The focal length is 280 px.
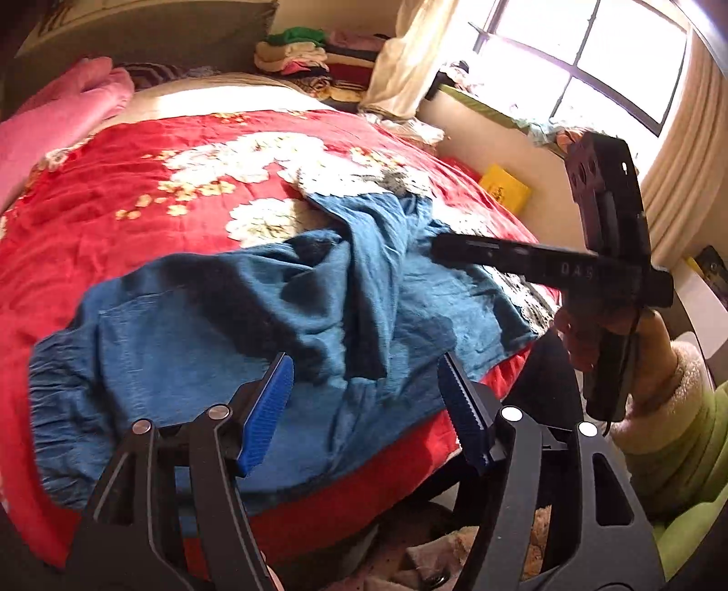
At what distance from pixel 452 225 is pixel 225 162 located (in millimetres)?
335

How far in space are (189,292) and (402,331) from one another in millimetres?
162

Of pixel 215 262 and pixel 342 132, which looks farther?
pixel 342 132

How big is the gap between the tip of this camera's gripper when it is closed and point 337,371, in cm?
5.5

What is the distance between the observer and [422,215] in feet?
1.08

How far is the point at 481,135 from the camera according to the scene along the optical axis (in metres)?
1.48

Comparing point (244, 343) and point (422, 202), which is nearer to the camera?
point (244, 343)

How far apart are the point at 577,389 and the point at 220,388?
0.40 meters

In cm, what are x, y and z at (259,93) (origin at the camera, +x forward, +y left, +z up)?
(78.5, 37.9, 71.5)

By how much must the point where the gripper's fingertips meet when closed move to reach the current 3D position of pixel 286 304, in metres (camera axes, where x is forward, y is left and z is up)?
(0.047, 0.049, 0.025)

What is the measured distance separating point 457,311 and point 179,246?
0.27 meters

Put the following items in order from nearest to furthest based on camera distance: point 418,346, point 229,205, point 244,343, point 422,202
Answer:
1. point 244,343
2. point 418,346
3. point 229,205
4. point 422,202

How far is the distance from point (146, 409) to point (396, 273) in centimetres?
21.0

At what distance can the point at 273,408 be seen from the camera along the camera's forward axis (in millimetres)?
91

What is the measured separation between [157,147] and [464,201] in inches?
22.01

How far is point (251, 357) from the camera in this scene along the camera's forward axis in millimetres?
161

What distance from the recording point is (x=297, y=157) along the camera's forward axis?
40.3 cm

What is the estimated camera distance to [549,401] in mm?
258

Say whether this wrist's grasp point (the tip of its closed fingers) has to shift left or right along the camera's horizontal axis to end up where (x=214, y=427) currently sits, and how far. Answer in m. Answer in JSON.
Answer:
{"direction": "left", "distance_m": 0.042}

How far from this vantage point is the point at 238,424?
0.07 m

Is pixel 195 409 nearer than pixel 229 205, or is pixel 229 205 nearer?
pixel 195 409

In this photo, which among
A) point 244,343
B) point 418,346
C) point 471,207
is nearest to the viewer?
point 244,343

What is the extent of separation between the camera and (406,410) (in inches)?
7.03

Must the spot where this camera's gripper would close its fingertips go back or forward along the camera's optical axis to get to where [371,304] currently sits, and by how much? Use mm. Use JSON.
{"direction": "forward", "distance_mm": 72}

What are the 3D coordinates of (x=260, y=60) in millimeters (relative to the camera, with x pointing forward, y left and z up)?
(1336, 707, 1577)

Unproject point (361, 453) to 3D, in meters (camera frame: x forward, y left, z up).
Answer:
(0.151, 0.001, -0.100)

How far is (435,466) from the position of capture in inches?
7.76
